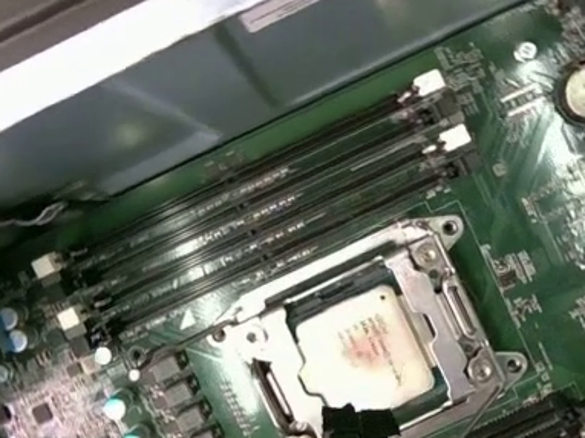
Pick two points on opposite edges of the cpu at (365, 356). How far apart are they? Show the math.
True size ≈ 4.4 cm
Endpoints: (304, 387), (414, 332)
Apparent size = √((414 - 304)² + (387 - 332)²) = 123 px
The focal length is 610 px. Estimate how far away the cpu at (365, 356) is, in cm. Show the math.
Depth = focal length × true size / apparent size = 610 × 4.4 / 123 = 21.8 cm
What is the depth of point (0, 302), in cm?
22.8
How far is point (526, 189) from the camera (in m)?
0.22
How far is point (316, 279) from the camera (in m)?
0.22
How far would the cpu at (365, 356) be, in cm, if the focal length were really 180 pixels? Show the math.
Depth = focal length × true size / apparent size = 180 × 4.4 / 123 = 6.4 cm
